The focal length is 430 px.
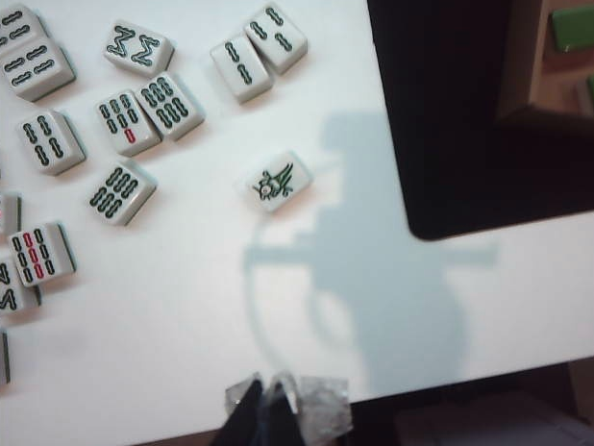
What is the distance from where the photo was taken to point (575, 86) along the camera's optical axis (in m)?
0.35

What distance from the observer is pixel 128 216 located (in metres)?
0.36

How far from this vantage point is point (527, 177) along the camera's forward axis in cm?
35.4

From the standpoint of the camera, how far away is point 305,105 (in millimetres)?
365

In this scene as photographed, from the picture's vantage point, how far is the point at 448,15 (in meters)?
0.36

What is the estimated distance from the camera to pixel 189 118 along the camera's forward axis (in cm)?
34.8

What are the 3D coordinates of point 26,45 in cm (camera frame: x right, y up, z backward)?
(-21.5, 14.1, -35.3)

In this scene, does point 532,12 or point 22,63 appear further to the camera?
point 22,63

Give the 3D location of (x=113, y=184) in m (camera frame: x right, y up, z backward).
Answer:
(-0.143, 0.030, -0.347)

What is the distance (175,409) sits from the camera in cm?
36.3

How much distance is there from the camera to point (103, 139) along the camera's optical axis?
0.37 m

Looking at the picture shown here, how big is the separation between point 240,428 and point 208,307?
292 mm

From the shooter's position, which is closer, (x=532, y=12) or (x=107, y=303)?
(x=532, y=12)

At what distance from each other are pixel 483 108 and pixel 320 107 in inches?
5.28

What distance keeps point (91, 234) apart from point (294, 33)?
0.23 meters

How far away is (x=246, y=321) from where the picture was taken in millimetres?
362

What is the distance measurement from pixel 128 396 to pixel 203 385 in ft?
0.20

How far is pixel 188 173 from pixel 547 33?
0.31m

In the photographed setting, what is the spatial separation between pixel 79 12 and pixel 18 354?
290 mm

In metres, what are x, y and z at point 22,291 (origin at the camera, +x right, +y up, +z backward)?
(-0.215, -0.054, -0.351)
